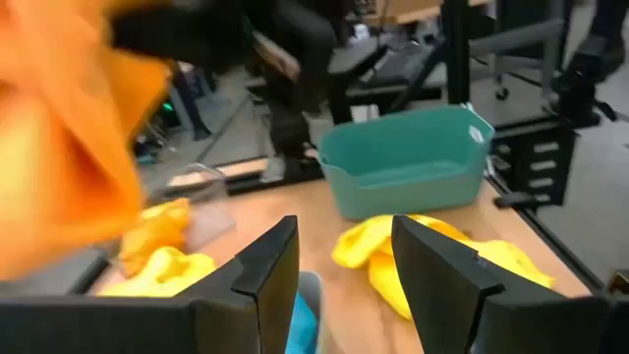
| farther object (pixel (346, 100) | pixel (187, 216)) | pixel (346, 100) |
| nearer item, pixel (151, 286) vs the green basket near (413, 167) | pixel (151, 286) |
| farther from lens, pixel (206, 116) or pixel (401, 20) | pixel (206, 116) |
